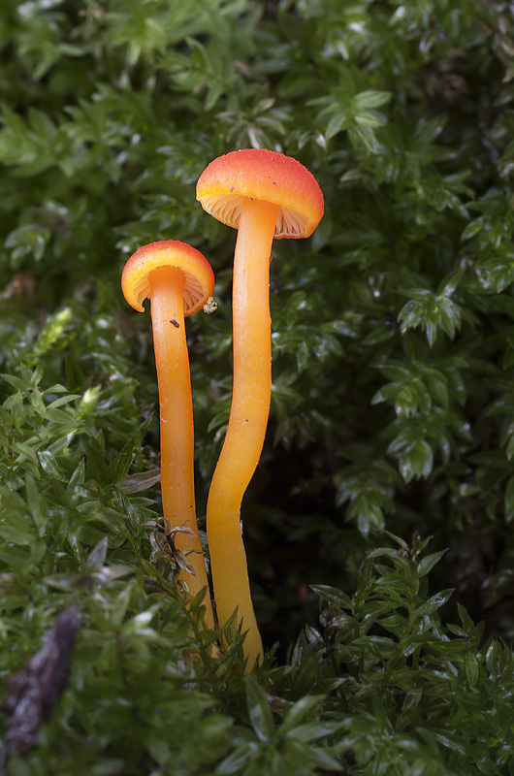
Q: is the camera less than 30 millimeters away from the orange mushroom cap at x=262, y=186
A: No.
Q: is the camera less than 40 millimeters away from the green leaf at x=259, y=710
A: No.
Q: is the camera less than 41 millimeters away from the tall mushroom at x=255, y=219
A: No.
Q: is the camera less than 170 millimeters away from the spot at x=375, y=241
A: Yes.
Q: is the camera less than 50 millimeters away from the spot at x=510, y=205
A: No.
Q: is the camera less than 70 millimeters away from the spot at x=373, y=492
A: No.
